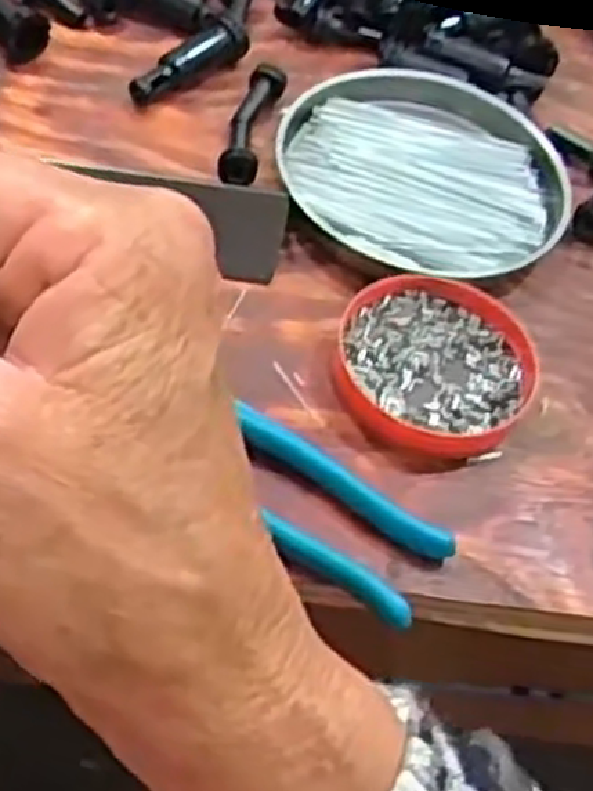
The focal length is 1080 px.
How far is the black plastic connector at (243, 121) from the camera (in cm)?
51.8
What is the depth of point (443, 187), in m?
0.506
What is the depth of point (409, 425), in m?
0.437
